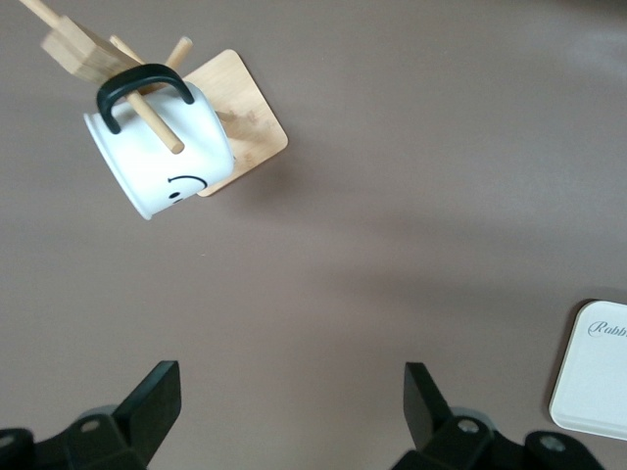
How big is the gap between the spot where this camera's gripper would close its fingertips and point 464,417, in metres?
0.078

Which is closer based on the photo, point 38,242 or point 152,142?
point 152,142

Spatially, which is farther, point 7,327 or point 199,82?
point 7,327

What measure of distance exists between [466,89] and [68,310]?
709mm

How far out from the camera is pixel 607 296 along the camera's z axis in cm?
59.2

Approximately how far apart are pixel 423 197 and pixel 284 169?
0.214 meters

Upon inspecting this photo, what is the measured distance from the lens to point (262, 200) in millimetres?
579

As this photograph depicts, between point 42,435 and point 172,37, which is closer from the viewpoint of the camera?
point 172,37

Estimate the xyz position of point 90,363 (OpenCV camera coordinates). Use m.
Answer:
(-0.374, 0.206, 0.622)

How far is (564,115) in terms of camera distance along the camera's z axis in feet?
1.818

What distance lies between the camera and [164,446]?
642mm

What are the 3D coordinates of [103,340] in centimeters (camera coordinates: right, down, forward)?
(-34.9, 16.5, 61.6)

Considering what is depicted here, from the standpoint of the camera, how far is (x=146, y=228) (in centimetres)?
58.9

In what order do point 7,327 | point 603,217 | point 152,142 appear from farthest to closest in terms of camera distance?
point 7,327 > point 603,217 > point 152,142

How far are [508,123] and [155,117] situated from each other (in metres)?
0.506

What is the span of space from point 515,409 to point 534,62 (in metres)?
0.545

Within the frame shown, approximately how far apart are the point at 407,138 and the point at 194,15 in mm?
356

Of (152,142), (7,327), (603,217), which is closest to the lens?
(152,142)

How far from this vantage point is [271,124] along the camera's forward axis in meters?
0.554

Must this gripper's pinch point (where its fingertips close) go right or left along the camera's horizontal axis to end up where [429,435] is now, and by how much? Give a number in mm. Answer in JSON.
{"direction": "right", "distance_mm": 45}

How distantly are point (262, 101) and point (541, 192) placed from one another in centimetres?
43.9

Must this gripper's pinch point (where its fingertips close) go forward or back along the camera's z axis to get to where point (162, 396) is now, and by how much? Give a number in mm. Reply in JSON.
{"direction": "back", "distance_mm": 31}

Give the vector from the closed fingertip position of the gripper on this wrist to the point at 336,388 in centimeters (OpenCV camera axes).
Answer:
(4.3, 18.3, 45.8)

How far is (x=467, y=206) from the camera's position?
0.576 metres

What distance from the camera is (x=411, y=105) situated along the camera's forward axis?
55.6cm

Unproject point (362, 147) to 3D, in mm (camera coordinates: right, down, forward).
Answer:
(69, -137, 566)

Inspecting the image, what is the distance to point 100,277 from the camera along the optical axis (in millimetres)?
601
